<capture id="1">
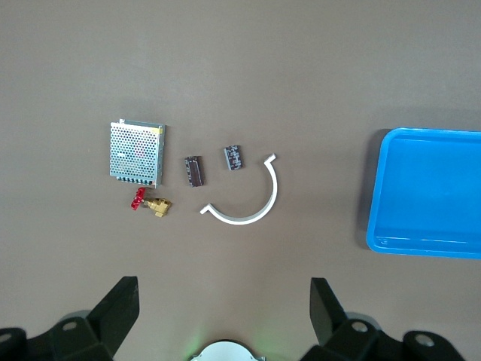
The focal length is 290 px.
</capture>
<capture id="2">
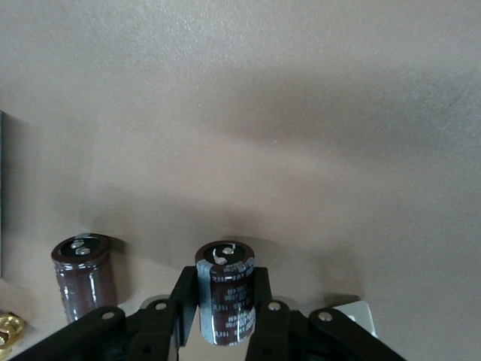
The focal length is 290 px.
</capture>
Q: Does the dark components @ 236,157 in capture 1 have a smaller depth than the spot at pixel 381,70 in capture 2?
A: nope
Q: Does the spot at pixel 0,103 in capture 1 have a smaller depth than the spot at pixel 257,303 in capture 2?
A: nope
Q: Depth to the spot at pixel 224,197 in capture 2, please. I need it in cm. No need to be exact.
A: 16 cm
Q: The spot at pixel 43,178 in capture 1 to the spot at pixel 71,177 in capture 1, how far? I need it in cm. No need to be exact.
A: 7 cm
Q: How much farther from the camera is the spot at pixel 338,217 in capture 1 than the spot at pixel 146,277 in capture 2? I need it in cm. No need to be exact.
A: 44 cm
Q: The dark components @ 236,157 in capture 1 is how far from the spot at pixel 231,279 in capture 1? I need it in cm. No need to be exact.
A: 29 cm
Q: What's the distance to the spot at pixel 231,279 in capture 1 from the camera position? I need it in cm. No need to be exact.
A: 68 cm
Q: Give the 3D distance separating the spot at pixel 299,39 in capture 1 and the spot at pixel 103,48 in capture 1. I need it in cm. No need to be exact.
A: 39 cm
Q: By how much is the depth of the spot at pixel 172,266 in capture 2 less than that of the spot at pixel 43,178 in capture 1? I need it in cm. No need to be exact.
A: 47 cm
